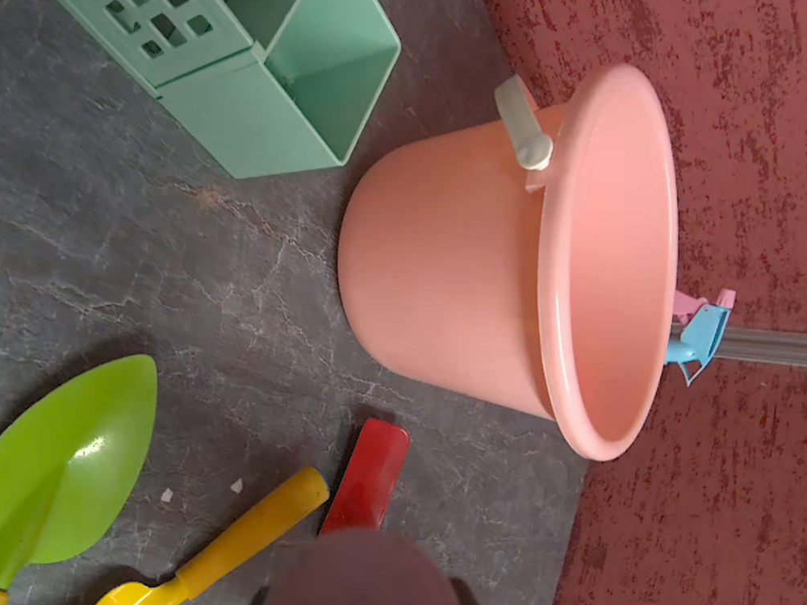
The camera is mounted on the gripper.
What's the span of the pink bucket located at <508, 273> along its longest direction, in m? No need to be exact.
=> about 0.25 m
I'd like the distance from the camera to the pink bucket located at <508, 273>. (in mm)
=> about 280 mm
